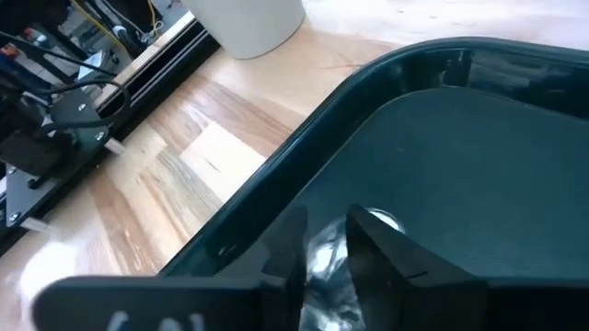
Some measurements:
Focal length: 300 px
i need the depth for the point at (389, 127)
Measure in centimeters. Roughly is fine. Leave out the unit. 18
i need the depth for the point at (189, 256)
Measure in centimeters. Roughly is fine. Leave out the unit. 17
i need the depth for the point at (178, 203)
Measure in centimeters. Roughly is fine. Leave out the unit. 23
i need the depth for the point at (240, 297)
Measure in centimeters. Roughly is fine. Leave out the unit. 3
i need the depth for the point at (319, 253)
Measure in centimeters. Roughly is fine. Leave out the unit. 15
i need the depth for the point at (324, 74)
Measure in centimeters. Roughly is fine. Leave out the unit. 24
